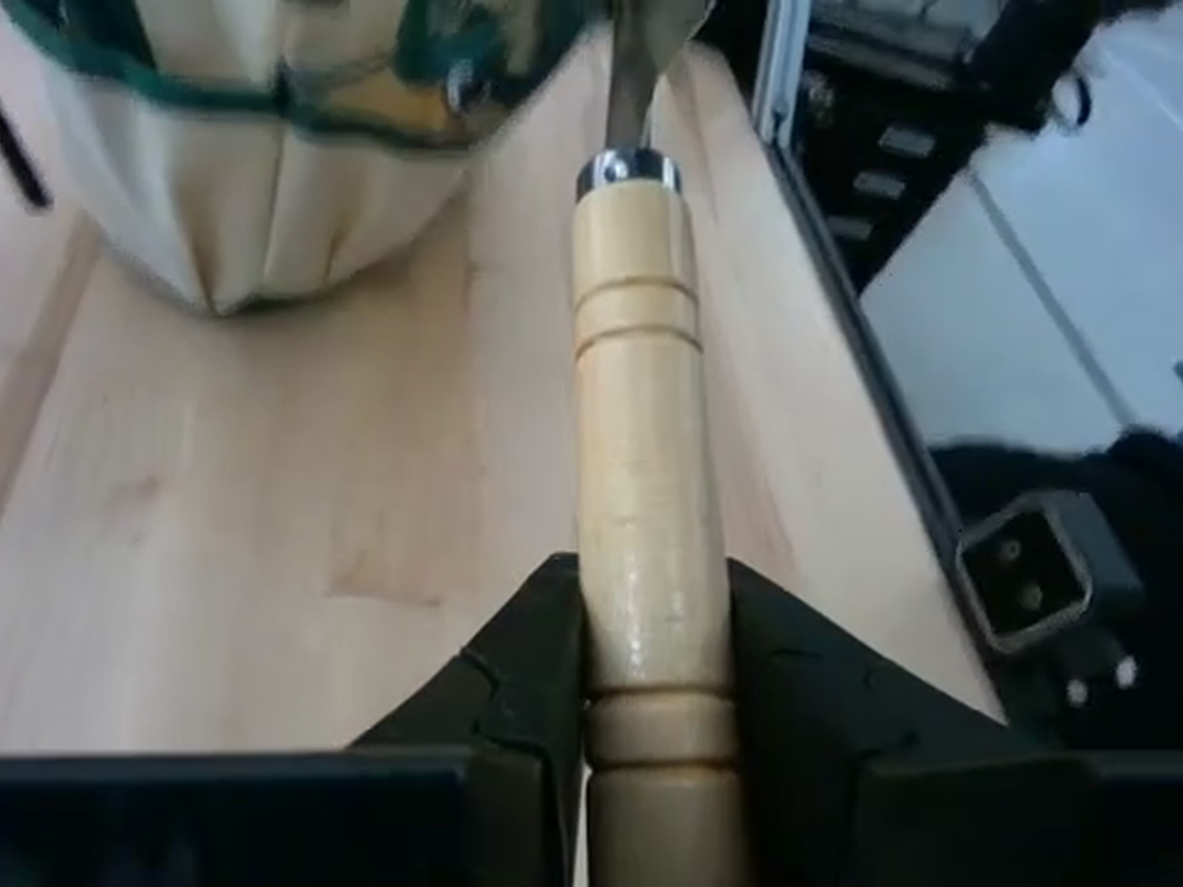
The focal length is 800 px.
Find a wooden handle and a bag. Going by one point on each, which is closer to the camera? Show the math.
Wooden handle: pixel (651, 558), depth: about 8.8 cm
Bag: pixel (279, 124), depth: about 21.8 cm
Comparison: 8.8 < 21.8
Answer: wooden handle
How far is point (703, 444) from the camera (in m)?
0.098
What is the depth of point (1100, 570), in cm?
29.1
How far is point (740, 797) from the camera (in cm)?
8.2
